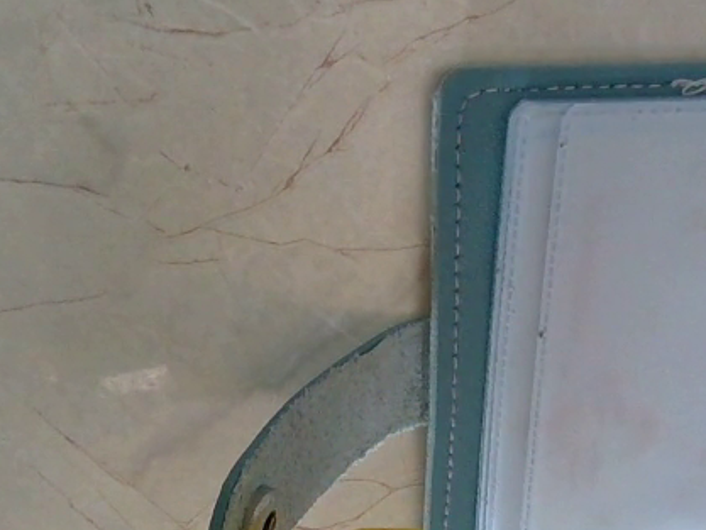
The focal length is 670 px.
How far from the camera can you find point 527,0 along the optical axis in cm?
10.1

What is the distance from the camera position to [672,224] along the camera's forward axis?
0.108 metres

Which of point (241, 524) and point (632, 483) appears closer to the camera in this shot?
point (241, 524)

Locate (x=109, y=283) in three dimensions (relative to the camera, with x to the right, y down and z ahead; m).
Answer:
(-0.037, 0.003, 0.103)

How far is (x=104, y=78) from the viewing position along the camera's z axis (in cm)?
9.4

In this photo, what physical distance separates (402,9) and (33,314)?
2.81 inches

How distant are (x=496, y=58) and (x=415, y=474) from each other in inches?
3.04

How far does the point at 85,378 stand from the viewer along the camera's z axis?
0.352ft

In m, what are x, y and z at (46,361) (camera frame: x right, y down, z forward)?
(-0.048, 0.015, 0.105)

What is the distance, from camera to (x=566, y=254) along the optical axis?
0.107 meters

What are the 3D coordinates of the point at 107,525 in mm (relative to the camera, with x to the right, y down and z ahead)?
(-44, 47, 117)

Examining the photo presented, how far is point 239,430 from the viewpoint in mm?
116

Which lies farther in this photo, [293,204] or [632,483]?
[632,483]

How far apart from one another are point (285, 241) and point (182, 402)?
0.108 ft

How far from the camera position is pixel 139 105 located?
0.314ft

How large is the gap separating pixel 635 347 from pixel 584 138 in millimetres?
40

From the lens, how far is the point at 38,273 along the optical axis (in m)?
0.100

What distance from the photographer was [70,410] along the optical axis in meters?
0.108

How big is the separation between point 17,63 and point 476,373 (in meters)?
0.083

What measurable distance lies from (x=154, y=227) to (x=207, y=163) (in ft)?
0.041
